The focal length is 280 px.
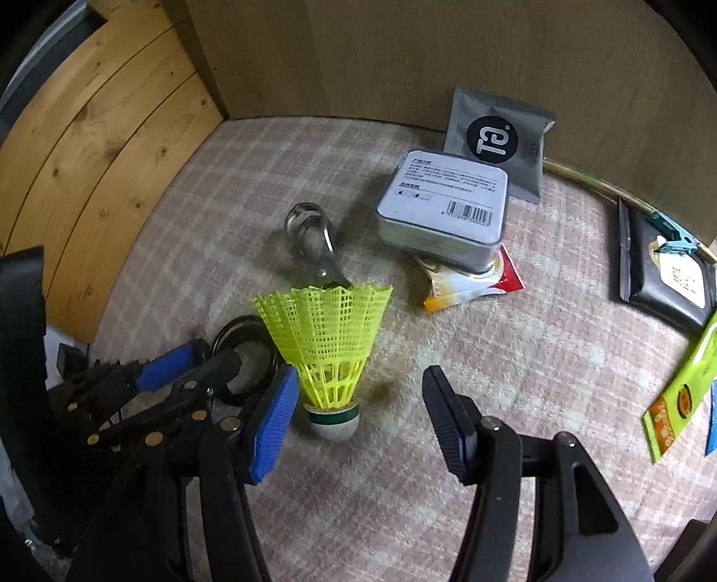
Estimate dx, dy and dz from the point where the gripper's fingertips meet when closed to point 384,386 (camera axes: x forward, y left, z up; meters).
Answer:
(0.012, -0.013, -0.010)

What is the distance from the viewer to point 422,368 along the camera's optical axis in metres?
0.139

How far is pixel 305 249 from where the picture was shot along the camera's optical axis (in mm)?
156

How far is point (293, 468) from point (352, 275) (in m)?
0.122

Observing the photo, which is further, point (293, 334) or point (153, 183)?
point (153, 183)

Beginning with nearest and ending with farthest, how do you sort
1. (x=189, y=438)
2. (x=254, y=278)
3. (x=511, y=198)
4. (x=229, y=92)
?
1. (x=189, y=438)
2. (x=511, y=198)
3. (x=254, y=278)
4. (x=229, y=92)

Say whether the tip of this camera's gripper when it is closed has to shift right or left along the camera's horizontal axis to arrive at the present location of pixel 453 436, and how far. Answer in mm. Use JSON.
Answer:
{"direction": "right", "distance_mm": 28}

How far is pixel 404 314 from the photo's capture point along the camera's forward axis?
151 millimetres

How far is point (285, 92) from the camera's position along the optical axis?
0.222 meters

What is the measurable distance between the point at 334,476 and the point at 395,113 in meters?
0.266

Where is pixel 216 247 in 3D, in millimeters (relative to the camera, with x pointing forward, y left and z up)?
(207, 119, 43)

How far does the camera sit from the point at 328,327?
0.119m

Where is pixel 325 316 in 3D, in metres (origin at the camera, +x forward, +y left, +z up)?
(0.119, 0.015, -0.008)

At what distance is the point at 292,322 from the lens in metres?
0.121

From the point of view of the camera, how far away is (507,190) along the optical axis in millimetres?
132

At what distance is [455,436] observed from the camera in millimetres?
71

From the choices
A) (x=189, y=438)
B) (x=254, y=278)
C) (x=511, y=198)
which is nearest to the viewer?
(x=189, y=438)

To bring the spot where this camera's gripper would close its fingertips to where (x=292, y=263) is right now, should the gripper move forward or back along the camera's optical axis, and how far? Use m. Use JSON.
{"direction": "forward", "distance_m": 0.051}

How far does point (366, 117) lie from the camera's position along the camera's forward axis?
0.694 feet

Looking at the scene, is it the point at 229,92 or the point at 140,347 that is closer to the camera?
the point at 140,347

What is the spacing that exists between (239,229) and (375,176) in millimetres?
116

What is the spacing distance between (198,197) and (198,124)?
0.139 metres

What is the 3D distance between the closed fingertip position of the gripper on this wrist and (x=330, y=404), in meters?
0.021

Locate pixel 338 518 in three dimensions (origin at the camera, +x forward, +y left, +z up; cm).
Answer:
(12.0, 1.2, -12.5)

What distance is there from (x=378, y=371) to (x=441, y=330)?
1.58 inches

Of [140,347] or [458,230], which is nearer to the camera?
[458,230]

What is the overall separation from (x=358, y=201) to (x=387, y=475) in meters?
0.173
